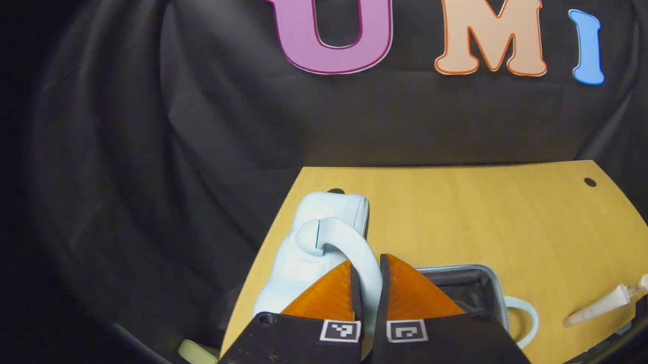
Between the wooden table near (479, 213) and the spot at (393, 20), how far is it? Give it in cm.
about 55.7 cm

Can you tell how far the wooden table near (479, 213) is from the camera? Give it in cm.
about 47.0 cm

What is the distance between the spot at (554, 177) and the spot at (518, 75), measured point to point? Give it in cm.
about 39.1 cm

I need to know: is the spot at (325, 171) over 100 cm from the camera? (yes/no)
no

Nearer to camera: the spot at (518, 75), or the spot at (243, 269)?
the spot at (518, 75)

